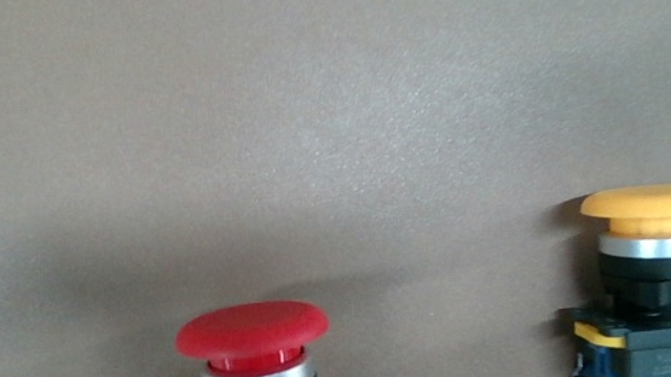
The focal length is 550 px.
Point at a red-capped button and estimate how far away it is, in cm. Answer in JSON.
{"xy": [250, 340], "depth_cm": 12.7}
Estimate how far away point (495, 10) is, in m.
0.17
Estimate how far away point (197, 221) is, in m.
0.17
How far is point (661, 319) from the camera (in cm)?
15.5
